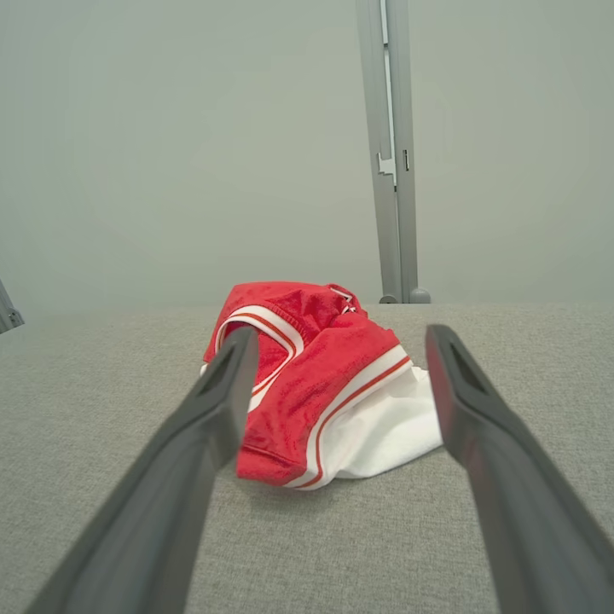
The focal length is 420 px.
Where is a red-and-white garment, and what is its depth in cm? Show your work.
Position in the image: (344, 412)
Opposite edges: (297, 283), (340, 477)
Apparent size = √((340 - 297)² + (477 - 283)²) = 199 px
Actual size ≈ 13.5 cm
Distance from the camera = focal length · actual size / apparent size = 420 · 13.5 / 199 = 28.5 cm
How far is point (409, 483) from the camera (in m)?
0.254
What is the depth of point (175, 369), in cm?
40.9
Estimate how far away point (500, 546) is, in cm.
6.4
